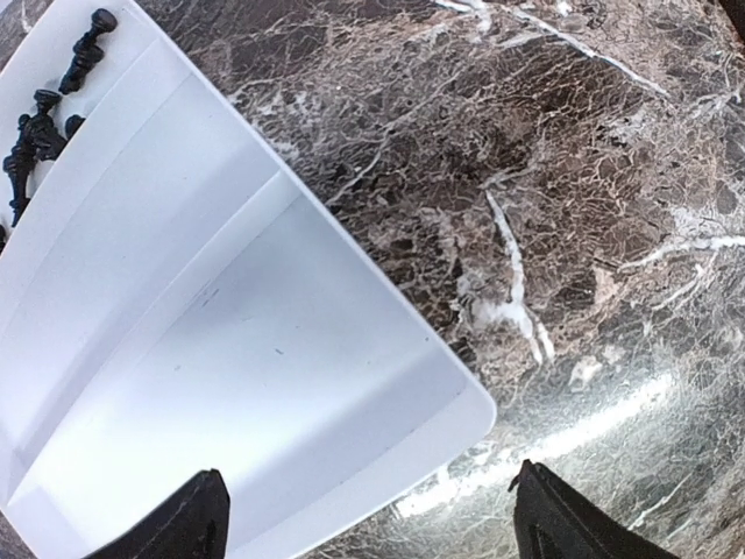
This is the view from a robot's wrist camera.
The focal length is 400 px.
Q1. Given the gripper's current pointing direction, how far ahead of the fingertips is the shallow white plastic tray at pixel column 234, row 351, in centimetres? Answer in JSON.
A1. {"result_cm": 7.0}

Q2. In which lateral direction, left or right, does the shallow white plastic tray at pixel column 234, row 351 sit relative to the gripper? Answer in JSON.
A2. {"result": "left"}

